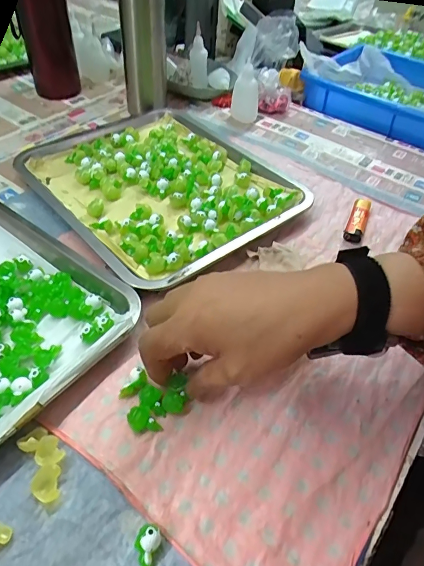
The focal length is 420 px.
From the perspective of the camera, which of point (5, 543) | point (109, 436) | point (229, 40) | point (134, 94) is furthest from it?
point (229, 40)

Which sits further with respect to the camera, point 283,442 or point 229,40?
point 229,40

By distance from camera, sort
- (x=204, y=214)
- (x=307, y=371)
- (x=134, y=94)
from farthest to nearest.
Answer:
(x=134, y=94) > (x=204, y=214) > (x=307, y=371)

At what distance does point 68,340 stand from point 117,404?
0.269 feet

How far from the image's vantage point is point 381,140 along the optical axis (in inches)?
24.64

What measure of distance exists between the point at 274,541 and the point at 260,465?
5.0 centimetres

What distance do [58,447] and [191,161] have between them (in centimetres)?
38.4

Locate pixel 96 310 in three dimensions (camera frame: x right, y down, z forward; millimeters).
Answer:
(-106, 25, 390)

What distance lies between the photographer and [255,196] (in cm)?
50.3

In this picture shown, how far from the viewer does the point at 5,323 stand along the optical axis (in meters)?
0.372

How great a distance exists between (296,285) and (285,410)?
11.8 cm

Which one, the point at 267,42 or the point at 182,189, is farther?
the point at 267,42

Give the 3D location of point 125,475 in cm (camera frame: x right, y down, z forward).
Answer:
(-6.1, 13.5, 29.6)

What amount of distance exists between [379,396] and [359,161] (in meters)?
0.359

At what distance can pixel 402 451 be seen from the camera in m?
0.328

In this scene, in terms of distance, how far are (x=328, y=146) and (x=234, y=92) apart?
0.549 feet

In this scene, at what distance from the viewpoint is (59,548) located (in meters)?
0.264

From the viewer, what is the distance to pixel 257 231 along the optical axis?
0.456m

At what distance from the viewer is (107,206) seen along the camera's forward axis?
50.1 cm

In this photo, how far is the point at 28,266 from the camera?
42.5cm

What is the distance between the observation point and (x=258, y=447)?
31.9cm

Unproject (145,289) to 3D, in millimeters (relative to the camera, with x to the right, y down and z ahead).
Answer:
(-62, 6, 399)

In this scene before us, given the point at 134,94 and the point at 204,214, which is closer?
the point at 204,214
